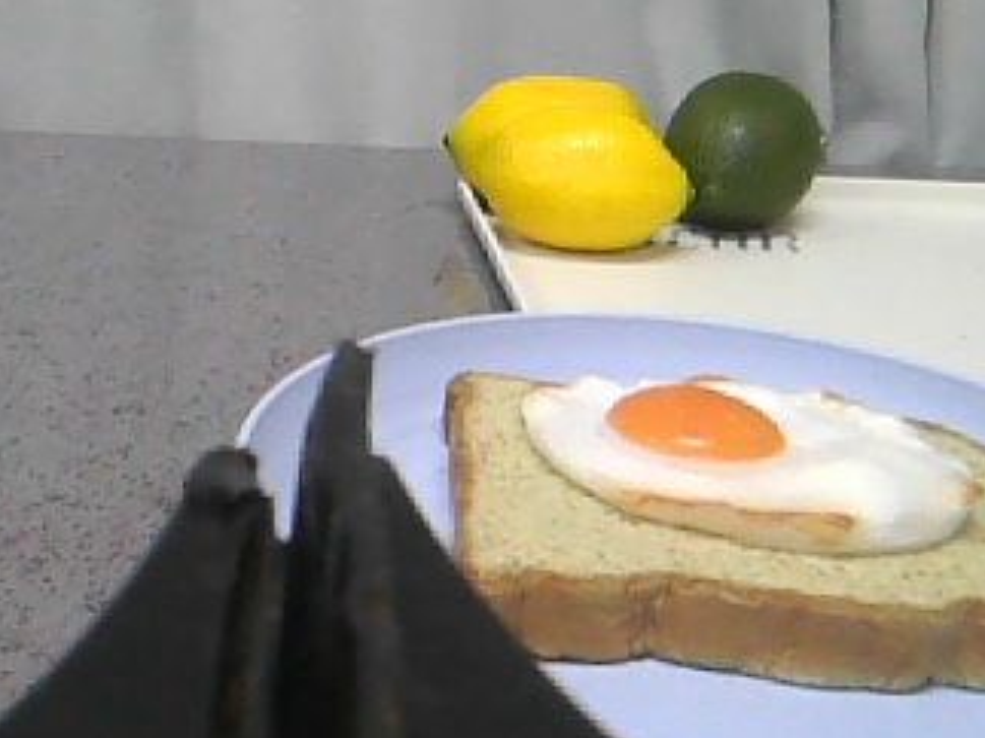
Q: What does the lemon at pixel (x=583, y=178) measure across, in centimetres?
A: About 8.0 cm.
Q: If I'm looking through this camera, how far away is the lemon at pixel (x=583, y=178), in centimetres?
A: Around 58.8 cm.
